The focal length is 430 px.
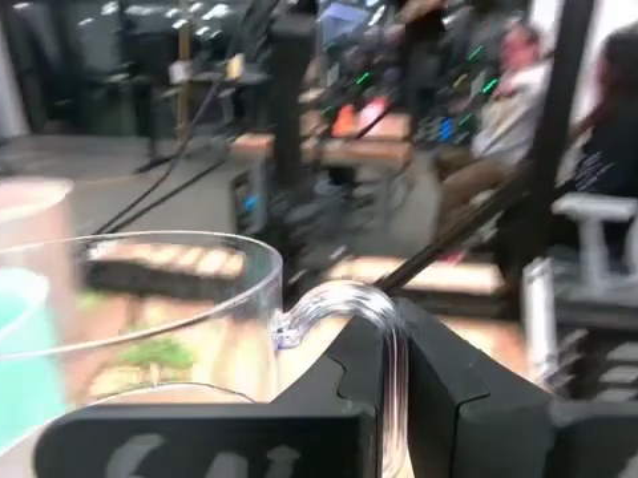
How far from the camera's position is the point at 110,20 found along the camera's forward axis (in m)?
4.305

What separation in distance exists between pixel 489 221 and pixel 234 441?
0.593 metres

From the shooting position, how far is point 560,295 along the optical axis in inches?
26.42

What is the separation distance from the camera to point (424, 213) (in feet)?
10.433

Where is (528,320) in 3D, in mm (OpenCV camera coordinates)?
(285, 111, 565)

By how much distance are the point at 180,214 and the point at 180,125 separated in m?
1.518

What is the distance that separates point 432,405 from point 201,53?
15.003ft

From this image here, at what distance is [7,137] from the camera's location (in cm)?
474.7

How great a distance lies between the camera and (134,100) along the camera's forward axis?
4.527 m

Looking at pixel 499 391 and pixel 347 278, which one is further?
pixel 347 278

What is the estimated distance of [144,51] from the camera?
420.6 cm

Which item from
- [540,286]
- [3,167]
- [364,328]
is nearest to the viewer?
[364,328]

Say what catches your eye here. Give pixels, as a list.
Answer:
- mug (104, 332)

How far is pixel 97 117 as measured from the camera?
15.641 ft

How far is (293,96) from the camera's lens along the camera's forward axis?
1.843 feet

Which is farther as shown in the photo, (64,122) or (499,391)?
(64,122)

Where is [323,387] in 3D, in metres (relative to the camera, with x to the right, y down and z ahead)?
(0.001, 0.022, 0.062)

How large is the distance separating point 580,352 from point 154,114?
183.35 inches
